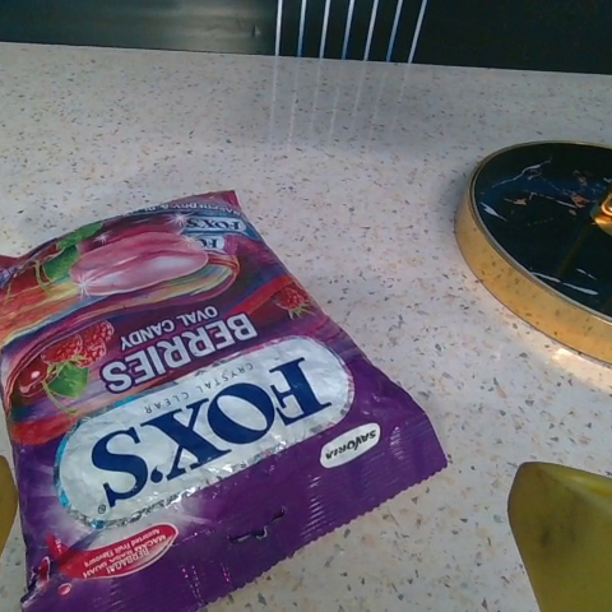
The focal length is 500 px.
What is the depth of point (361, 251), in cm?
25.0
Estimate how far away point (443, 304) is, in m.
0.228
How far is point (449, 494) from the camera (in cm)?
16.8
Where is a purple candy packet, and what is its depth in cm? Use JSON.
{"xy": [200, 426], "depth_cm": 15.2}
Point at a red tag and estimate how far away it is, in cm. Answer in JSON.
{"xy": [116, 560], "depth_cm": 13.4}
